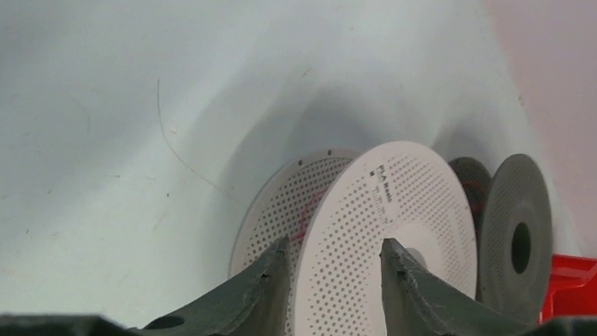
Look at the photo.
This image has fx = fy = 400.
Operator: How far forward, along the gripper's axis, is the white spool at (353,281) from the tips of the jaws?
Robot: 30 mm.
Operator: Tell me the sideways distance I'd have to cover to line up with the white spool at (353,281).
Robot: Right by 9 mm.
